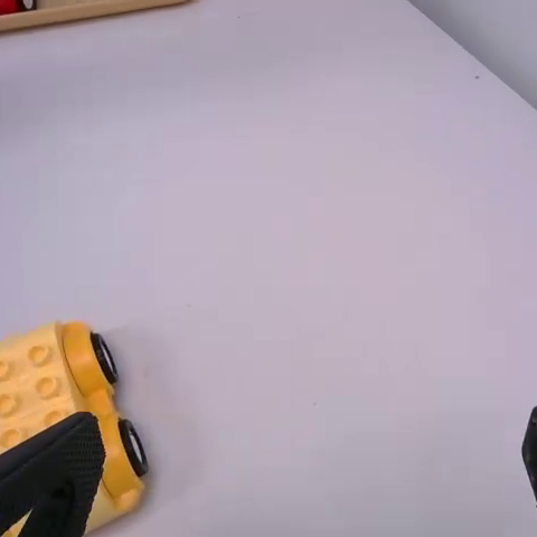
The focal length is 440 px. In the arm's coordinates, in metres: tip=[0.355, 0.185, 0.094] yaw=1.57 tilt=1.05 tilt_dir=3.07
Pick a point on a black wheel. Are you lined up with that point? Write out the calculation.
Black wheel: pixel (130, 436)
Going straight down, the gripper lands at: (283, 506)
Gap right in the image ≈ -0.069 m
Gap up in the image ≈ 0.025 m
Image right, in the arm's axes = (cos(yaw), sin(yaw)) = (cos(1.57), sin(1.57)) = (0.001, 1.000)
Image up, in the arm's axes = (-sin(yaw), cos(yaw)) = (-1.000, 0.001)
Move = gap right × image right + gap up × image up = -0.069 × (0.001, 1.000) + 0.025 × (-1.000, 0.001) = (-0.025, -0.069) m
New position = tip + move = (0.355, 0.185) + (-0.025, -0.069) = (0.330, 0.116) m
Distance to move = √((-0.025)² + (-0.069)²) = 0.073 m
Lined up (within 0.02 m)? 0.073 ≥ 0.02, so no
